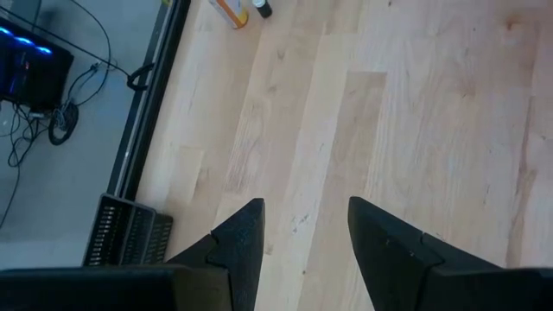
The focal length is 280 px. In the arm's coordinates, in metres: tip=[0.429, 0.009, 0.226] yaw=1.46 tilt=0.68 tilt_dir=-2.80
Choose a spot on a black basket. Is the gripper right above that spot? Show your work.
Black basket: at (131, 230)
Where the gripper would land: (355, 221)
Offset right in the image ≈ -0.343 m
Offset up in the image ≈ -0.010 m
Image right, in the arm's axes = (cos(yaw), sin(yaw)) = (cos(1.46), sin(1.46)) = (0.111, 0.994)
Image up, in the arm's axes = (-sin(yaw), cos(yaw)) = (-0.994, 0.111)
Move = offset right × image right + offset up × image up = -0.343 × (0.111, 0.994) + (-0.010) × (-0.994, 0.111) = (-0.028, -0.342) m
Target = tip + move = (0.429, 0.009) + (-0.028, -0.342) = (0.401, -0.333) m
Length of the move = √((-0.028)² + (-0.342)²) = 0.343 m
Lined up (within 0.02 m)? 0.343 ≥ 0.02, so no
